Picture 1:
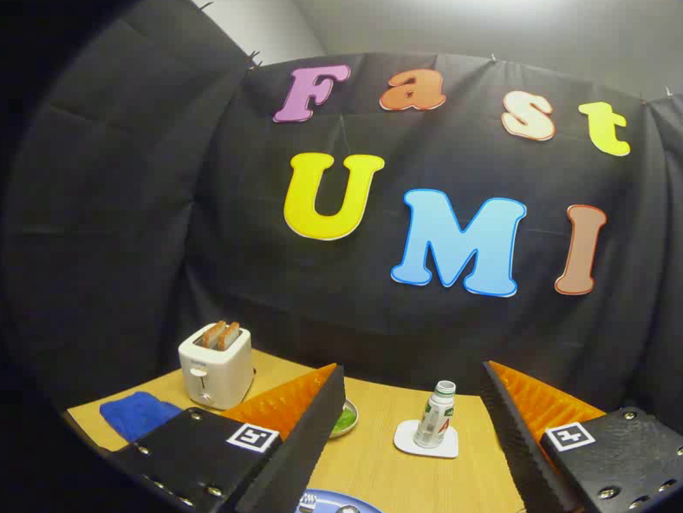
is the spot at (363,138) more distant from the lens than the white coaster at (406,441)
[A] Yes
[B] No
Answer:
[A]
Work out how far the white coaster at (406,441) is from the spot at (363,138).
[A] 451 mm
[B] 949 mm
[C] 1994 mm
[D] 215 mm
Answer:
[B]
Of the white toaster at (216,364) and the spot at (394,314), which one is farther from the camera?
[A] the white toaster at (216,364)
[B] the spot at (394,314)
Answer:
[B]
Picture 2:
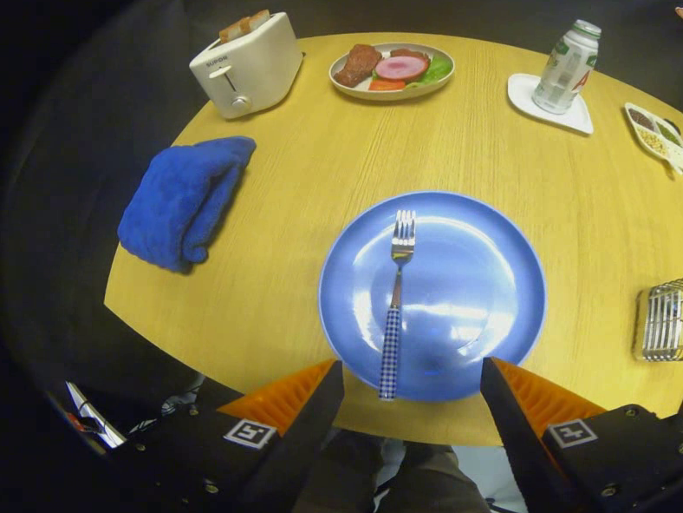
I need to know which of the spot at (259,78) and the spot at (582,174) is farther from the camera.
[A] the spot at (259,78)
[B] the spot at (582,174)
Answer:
[A]
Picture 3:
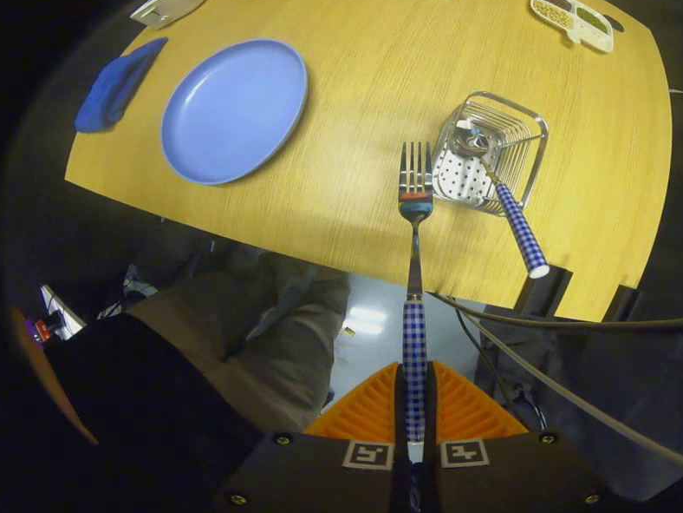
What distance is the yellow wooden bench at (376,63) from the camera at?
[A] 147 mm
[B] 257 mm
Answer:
[B]
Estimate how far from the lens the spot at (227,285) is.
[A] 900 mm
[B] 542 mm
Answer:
[B]
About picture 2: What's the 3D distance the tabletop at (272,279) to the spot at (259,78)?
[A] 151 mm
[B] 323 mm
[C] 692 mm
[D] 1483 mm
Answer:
[B]
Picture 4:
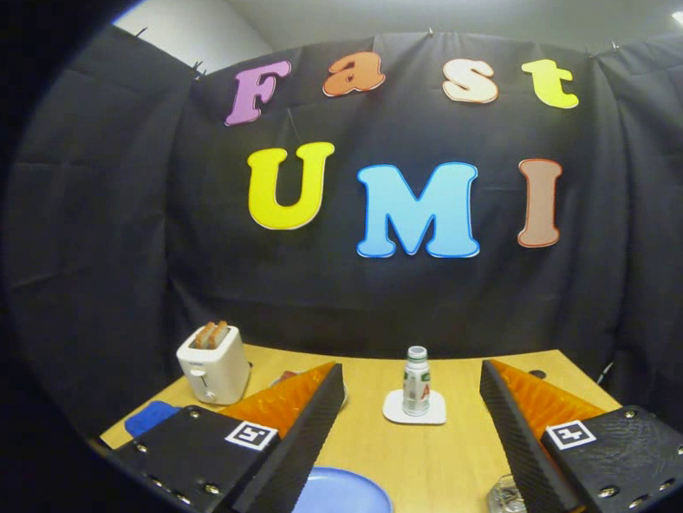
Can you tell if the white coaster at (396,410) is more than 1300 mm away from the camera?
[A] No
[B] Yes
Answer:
[A]
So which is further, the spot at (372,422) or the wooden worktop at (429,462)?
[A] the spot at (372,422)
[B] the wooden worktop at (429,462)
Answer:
[A]
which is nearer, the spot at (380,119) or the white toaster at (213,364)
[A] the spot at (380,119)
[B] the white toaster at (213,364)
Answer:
[B]
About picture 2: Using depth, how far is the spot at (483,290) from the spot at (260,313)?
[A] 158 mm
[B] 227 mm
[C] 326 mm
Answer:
[B]
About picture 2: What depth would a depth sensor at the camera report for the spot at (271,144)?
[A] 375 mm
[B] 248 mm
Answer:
[A]
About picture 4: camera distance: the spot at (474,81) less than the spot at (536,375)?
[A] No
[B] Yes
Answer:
[A]
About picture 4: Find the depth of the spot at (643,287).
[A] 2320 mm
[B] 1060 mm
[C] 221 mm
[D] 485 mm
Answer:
[D]
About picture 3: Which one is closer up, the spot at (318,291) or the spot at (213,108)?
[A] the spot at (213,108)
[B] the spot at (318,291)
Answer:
[A]
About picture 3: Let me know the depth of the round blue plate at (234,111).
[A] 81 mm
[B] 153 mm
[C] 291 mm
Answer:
[C]
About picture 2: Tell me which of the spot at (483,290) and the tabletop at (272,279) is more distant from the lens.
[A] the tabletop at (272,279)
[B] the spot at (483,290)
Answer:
[A]
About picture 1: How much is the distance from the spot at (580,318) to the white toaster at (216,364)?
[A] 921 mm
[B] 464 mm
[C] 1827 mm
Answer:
[A]
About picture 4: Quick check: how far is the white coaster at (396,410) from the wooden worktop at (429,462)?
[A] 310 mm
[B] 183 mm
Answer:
[B]
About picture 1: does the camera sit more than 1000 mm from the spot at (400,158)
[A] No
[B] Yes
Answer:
[A]
